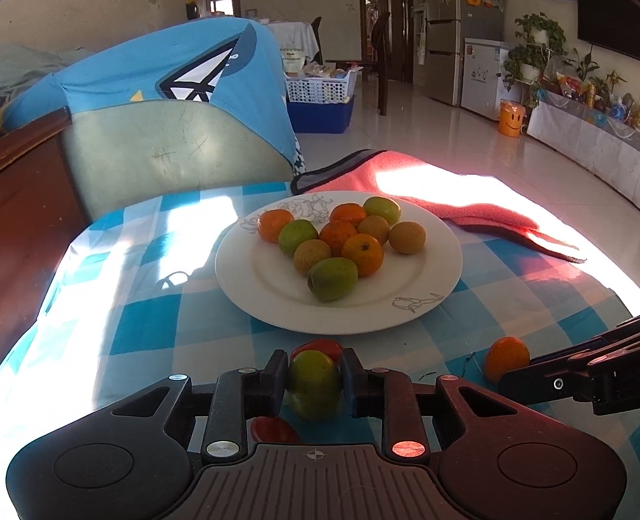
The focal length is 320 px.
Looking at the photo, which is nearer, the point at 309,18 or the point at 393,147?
the point at 393,147

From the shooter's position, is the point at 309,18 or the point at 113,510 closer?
the point at 113,510

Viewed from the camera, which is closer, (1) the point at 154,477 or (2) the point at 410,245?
(1) the point at 154,477

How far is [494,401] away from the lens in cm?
7.6

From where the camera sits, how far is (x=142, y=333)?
0.683ft

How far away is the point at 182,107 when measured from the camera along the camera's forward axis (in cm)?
33.6

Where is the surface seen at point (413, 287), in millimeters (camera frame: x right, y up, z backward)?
(67, -19, -220)

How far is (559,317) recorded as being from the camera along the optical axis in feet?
0.659

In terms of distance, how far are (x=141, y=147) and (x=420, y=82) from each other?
3.895 meters

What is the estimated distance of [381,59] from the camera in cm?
199.9

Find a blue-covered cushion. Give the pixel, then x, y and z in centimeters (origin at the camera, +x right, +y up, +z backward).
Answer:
(167, 84), at (-18.3, 21.7, -31.2)

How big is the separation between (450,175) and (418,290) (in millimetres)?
201

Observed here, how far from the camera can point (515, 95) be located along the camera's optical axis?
6.634 ft

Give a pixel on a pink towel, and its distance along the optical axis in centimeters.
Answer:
(443, 199), 32.7 centimeters

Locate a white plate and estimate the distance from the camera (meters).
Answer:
(269, 289), 0.231 meters

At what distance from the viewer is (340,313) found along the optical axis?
204mm

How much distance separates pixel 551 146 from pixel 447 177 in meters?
2.247

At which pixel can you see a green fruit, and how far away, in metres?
(313, 386), 0.133 metres

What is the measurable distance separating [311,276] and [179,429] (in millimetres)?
153

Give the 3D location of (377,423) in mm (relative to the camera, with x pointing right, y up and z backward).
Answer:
(31, -87, -152)

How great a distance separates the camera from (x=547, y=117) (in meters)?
1.728
